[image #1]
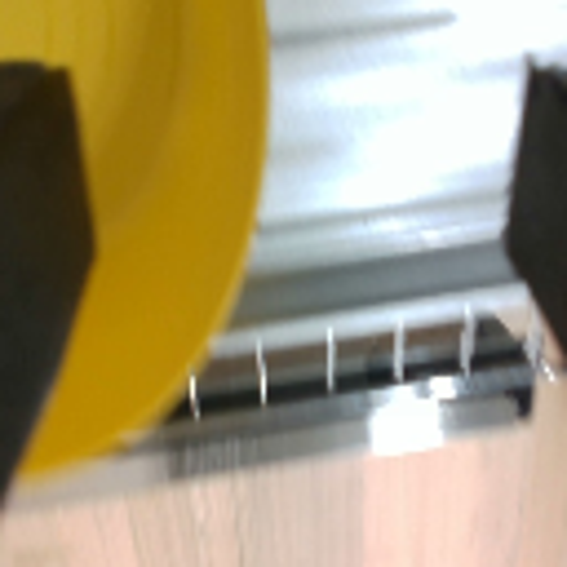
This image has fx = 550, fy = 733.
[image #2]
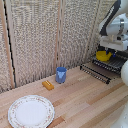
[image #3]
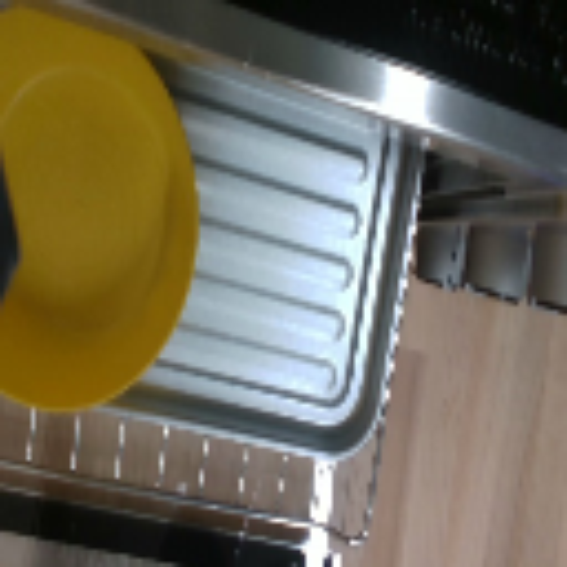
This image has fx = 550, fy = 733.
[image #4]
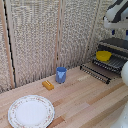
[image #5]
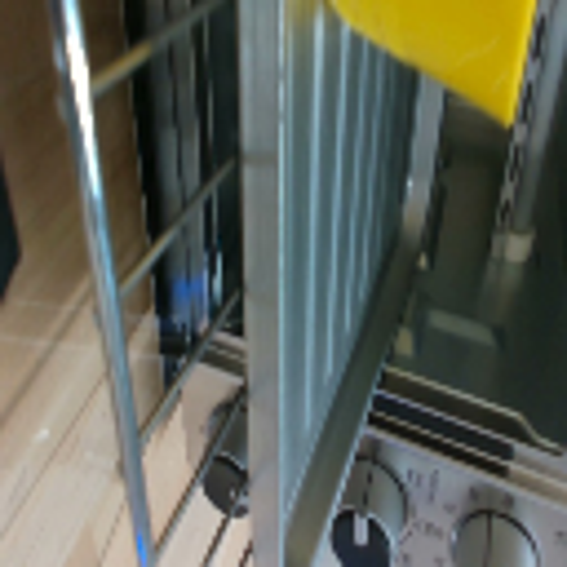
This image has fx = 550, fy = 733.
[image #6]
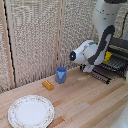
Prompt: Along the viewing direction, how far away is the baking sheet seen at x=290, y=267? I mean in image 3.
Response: 11 inches

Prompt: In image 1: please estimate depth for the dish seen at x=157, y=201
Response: 5 inches

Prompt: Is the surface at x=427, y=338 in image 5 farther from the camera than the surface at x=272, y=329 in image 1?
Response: yes

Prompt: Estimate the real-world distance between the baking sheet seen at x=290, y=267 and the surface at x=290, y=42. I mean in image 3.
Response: 5 inches

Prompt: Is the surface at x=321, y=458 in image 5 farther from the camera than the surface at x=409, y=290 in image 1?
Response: yes

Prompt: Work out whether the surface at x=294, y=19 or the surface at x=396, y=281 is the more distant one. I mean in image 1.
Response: the surface at x=396, y=281

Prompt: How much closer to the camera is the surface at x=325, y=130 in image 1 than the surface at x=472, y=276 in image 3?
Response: 6 inches

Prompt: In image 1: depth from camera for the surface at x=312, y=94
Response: 5 inches

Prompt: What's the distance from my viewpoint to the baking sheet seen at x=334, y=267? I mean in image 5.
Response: 7 inches

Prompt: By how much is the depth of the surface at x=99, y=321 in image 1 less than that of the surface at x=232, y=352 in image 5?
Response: 6 inches

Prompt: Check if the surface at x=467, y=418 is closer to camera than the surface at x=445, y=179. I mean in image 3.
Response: no

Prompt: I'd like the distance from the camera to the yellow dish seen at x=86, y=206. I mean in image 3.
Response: 11 inches

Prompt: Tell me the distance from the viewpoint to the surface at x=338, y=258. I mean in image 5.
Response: 8 inches

